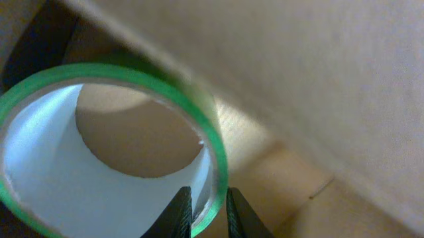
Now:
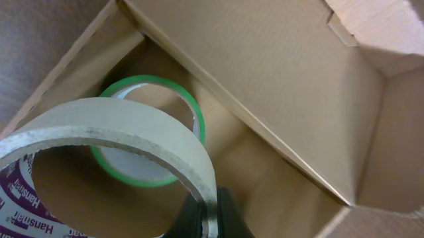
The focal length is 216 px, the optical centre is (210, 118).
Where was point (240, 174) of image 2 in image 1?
[285, 187]
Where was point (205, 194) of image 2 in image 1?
moved
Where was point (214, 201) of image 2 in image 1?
on the gripper
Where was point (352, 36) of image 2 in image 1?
out of view
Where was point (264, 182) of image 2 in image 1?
[324, 194]
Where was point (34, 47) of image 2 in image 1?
out of view
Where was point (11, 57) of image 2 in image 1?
out of view
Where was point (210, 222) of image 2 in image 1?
moved
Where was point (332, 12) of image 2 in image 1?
out of view
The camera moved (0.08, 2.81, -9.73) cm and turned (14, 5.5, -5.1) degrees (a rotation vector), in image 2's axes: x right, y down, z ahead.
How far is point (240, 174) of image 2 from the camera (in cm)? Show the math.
Same point in image 1: (285, 187)
Lens distortion: small
Corrected for the turn = (285, 187) rotated by (-14, -5.5, 5.1) degrees = (261, 255)
Disparity in y = 255 − 174 = 81 px
Pixels from centre = 255 − 118 = 137 px
Depth = (focal length × move down − pixels from centre × move ahead) ÷ disparity = (216 × 2.81 − 137 × (-9.73)) ÷ 81 = (606.96 − (-1333.01)) ÷ 81 = 1939.97 ÷ 81 = 24.0 cm
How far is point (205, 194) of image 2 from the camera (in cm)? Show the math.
Same point in image 1: it moved, so can't triangulate
Depth by eye ≈ 7.9 cm
